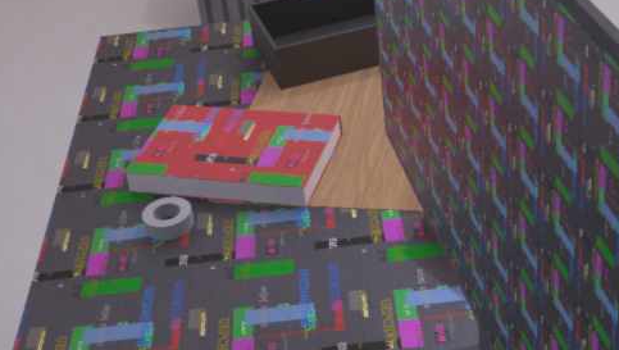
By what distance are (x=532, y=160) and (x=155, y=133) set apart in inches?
31.92

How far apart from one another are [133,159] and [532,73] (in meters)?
0.81

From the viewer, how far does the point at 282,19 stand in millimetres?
1588

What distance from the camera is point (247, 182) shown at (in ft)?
4.10

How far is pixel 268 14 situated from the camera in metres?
1.58

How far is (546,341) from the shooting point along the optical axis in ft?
2.19

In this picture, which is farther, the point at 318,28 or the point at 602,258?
the point at 318,28

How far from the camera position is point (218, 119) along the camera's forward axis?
137.2cm

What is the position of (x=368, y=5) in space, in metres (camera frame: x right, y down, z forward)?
(0.090, -0.258, 1.618)

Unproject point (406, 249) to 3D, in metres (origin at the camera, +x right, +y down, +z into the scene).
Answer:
(0.106, 0.081, 1.165)

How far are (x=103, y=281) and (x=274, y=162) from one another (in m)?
0.25

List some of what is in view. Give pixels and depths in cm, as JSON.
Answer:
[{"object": "bin", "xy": [313, 23], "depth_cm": 160.6}, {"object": "book", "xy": [236, 155], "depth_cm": 129.9}]

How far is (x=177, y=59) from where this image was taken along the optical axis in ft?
5.20

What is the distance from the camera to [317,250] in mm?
1181

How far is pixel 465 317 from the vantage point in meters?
1.07

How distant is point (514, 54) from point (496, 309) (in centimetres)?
23.9
